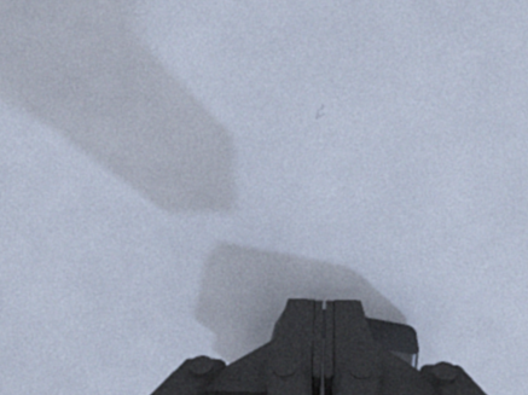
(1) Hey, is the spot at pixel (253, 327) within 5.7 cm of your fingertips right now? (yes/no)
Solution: Yes.
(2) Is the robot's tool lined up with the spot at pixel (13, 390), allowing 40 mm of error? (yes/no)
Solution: No.
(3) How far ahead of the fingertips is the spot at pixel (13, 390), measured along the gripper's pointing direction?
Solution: Roughly 0.6 in ahead of the tips.
